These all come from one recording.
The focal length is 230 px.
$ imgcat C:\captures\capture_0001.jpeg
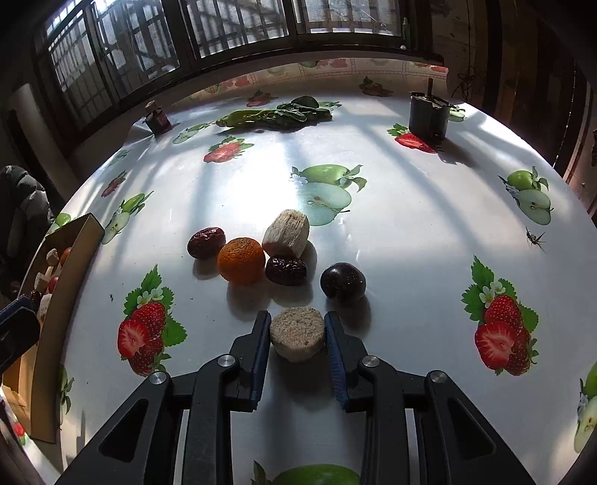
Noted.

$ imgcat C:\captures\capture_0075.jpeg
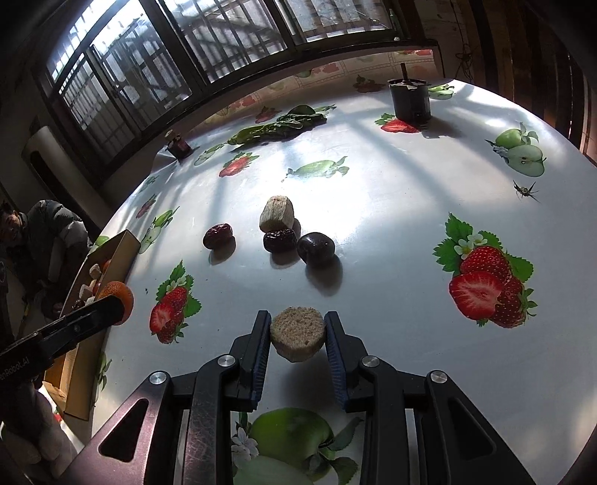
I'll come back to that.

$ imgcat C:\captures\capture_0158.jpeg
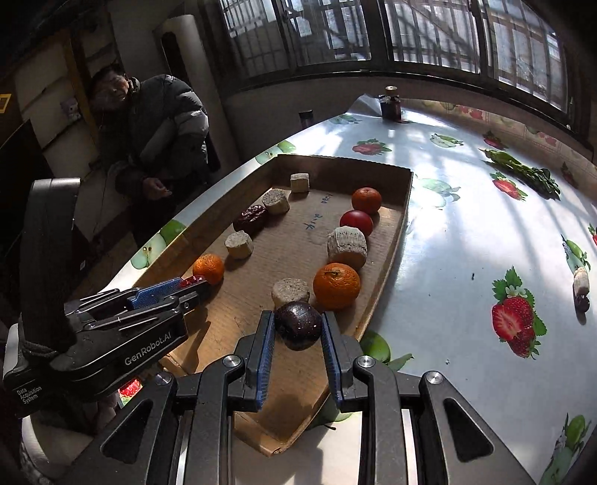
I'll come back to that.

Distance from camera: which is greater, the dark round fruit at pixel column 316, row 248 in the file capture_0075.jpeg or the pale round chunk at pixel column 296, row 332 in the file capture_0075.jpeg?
the dark round fruit
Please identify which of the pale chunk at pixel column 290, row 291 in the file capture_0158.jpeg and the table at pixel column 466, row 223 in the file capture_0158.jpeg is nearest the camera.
the pale chunk
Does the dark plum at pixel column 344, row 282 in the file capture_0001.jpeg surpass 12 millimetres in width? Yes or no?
yes
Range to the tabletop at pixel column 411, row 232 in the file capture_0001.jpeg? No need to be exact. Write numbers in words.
one hundred sixty-one millimetres
